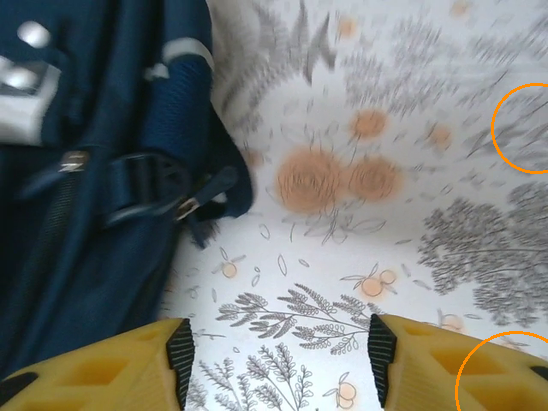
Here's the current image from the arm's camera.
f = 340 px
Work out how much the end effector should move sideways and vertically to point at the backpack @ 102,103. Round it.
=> For a straight-on approach to the backpack @ 102,103, shift the end effector 4 in to the left and 2 in up.
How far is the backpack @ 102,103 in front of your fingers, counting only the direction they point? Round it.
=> The forward offset of the backpack @ 102,103 from the gripper's fingertips along the tool axis is 5 in.
